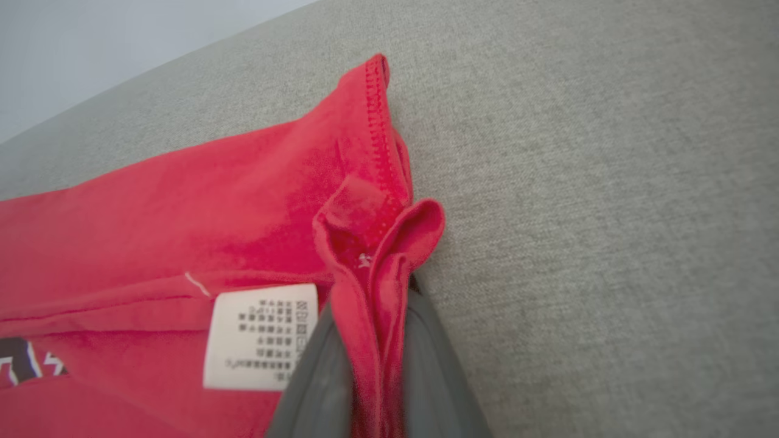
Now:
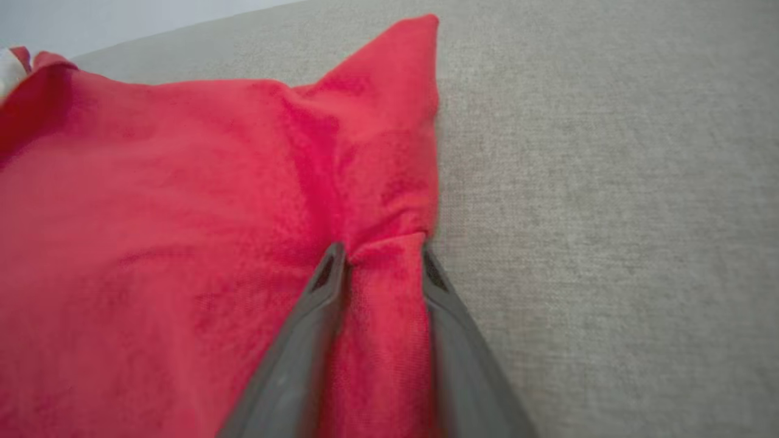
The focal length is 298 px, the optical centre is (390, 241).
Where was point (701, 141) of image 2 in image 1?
[423, 138]
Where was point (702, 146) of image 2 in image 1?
[423, 142]
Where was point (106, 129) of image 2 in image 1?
out of view
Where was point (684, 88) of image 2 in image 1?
[422, 92]
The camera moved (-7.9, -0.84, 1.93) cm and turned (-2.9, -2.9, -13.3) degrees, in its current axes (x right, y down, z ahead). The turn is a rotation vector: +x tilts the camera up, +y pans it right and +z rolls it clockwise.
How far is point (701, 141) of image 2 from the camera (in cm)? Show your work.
Match in image 1: (423, 138)
Lens distortion: too large to triangulate
Depth by eye ≈ 9.9 cm
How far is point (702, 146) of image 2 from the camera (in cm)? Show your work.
Match in image 1: (423, 142)
Lens distortion: too large to triangulate
Depth by eye ≈ 9.8 cm
